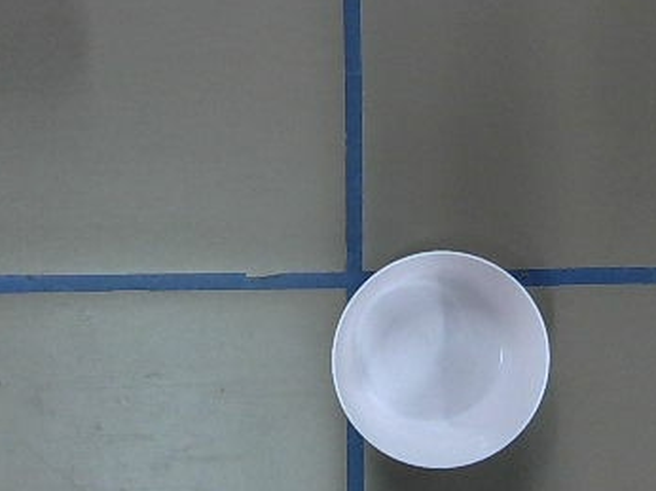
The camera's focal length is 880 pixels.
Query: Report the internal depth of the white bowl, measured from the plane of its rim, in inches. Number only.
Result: 1.5
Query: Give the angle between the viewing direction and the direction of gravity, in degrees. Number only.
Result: 1
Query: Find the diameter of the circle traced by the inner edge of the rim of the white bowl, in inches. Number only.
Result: 4.3
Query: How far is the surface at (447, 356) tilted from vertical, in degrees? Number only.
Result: 88
